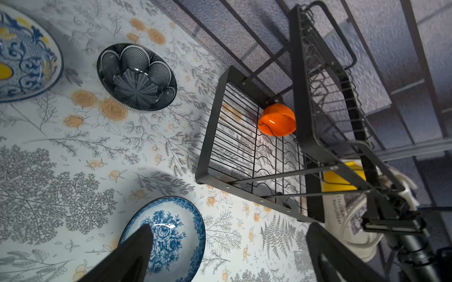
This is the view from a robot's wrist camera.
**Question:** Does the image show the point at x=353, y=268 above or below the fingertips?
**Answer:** below

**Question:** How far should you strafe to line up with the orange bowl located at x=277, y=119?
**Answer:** right 14.7 centimetres

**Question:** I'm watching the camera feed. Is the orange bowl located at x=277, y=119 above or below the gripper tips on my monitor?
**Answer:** above

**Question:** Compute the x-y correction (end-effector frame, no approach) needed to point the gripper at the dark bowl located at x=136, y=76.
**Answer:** left 16.7 centimetres; up 5.4 centimetres

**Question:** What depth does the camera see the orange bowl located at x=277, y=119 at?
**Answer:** 47.5 centimetres

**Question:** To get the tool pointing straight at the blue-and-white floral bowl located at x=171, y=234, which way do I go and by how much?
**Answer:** left 9.3 centimetres; down 15.7 centimetres

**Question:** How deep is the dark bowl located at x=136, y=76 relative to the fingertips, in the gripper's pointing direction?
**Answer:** 24.5 centimetres

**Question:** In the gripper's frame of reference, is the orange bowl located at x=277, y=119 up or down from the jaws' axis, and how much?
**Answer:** down 7.4 centimetres

